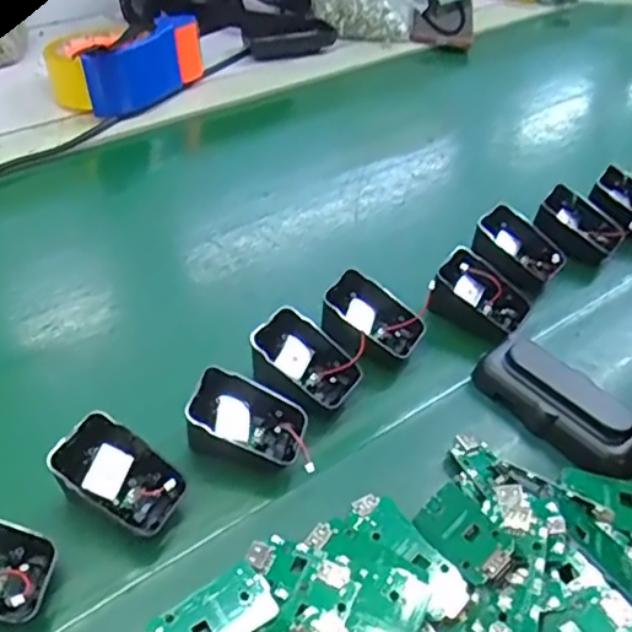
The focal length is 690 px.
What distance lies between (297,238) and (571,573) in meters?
0.325

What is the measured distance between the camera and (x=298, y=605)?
0.333 meters

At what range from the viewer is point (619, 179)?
0.627 m

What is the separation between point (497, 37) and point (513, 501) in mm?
976

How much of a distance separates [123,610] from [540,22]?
1.026 m

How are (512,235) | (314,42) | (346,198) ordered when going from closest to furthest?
(512,235) → (346,198) → (314,42)

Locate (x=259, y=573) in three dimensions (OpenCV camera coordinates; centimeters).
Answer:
(-2.9, 13.0, 34.6)

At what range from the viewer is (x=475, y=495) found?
39.5 cm

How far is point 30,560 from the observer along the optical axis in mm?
339

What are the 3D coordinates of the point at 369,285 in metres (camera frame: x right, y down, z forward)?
(0.037, -0.022, 0.488)

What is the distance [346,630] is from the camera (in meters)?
0.321

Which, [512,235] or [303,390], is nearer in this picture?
[303,390]

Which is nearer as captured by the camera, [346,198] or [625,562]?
[625,562]

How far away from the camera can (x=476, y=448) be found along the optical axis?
16.42 inches

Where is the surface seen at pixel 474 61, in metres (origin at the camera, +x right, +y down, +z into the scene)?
(0.277, -0.448, 1.228)

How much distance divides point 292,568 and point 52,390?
298 millimetres

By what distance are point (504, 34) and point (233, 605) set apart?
105.0 centimetres

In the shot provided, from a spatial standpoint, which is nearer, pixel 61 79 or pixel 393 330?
pixel 393 330

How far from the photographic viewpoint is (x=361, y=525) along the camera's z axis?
1.212ft

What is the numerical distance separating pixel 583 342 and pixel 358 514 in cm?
22.9

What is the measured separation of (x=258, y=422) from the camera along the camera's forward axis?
1.374 feet

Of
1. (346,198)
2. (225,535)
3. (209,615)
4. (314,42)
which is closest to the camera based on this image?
(209,615)

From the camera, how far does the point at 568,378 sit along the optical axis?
45.1cm
